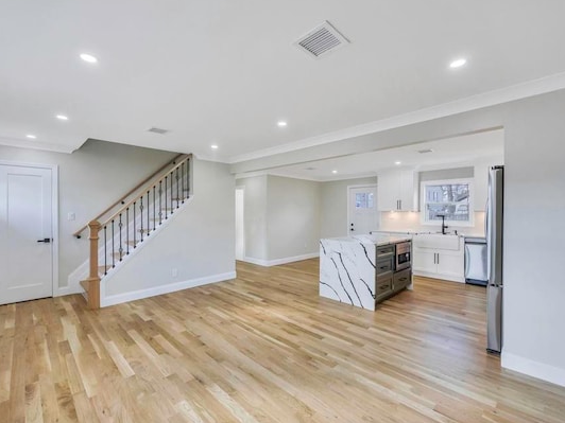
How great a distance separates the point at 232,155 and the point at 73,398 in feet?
14.2

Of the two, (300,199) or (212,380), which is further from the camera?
(300,199)

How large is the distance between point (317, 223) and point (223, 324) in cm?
587

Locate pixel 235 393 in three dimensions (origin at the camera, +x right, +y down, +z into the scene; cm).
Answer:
(-39, 147, 220)

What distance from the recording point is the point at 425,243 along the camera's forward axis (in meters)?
6.30

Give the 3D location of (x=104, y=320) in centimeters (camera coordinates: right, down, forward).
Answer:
(-239, 147, 357)

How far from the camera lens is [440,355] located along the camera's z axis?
9.43ft

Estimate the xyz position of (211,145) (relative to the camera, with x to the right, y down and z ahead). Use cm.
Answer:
(-124, -114, 469)

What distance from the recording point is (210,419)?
1920 mm

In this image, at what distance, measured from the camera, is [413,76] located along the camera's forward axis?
2360 millimetres

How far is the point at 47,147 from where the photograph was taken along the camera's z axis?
4411 mm

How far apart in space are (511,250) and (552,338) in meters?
0.77

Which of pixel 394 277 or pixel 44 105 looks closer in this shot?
pixel 44 105

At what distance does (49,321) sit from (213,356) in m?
2.49

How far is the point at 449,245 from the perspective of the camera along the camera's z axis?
19.7ft

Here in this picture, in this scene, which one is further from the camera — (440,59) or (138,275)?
(138,275)

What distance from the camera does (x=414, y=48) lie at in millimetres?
1956

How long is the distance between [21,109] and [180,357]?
324 cm

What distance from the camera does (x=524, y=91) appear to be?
2530 millimetres

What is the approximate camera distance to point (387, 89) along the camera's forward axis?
259 cm

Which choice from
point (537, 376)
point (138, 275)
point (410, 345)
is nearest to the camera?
point (537, 376)

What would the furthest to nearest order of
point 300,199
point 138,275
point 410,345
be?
point 300,199 → point 138,275 → point 410,345

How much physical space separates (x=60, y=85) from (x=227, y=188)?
3.60 meters
